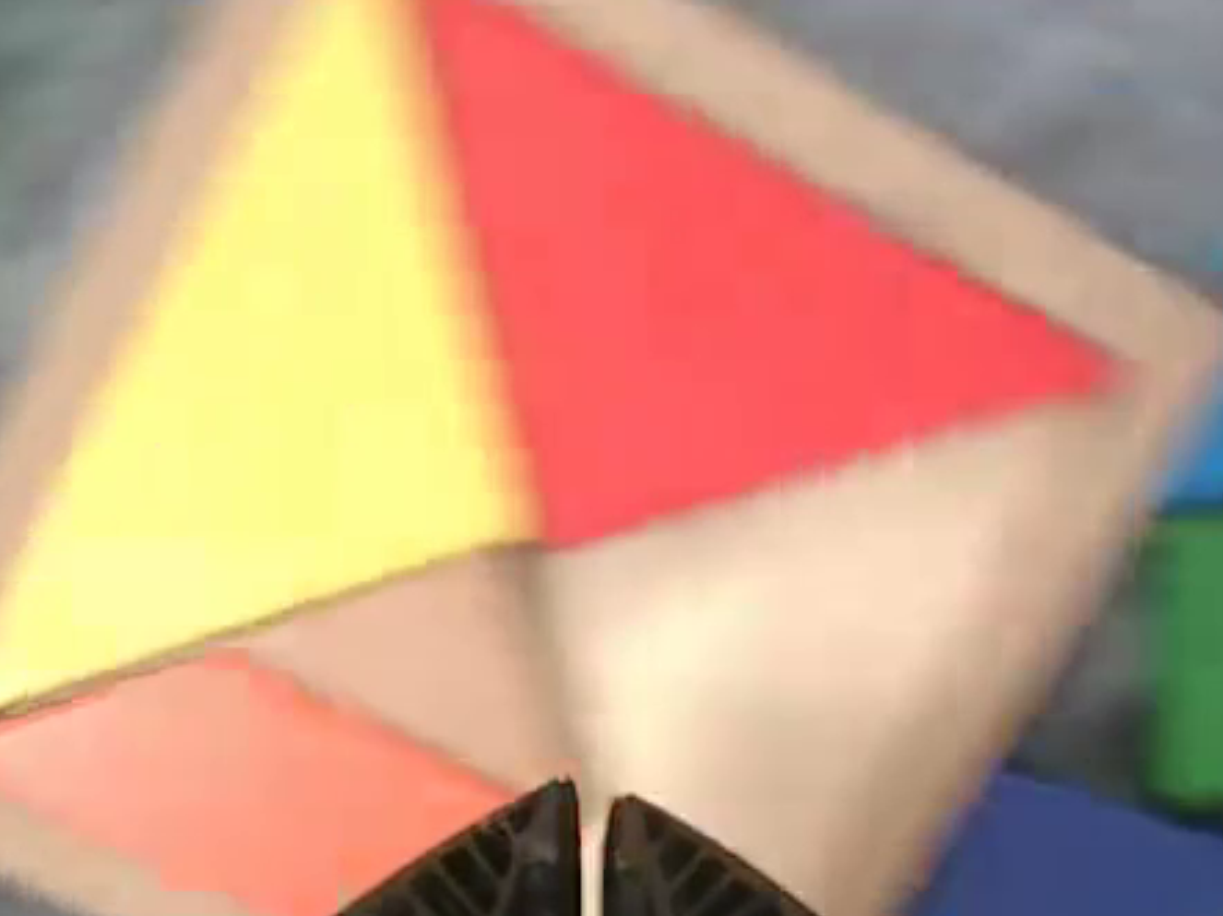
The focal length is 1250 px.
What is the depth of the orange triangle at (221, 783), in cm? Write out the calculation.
Physical size ≈ 2.9 cm
Edges: (171, 887), (275, 673)
Size in the image = √((275 - 171)² + (887 - 673)²) = 238 px
Depth = focal length × physical size / size in the image = 1250 × 2.9 / 238 = 15.2 cm
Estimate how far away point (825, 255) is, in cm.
14.2
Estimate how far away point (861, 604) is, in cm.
15.6
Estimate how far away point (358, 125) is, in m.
0.137
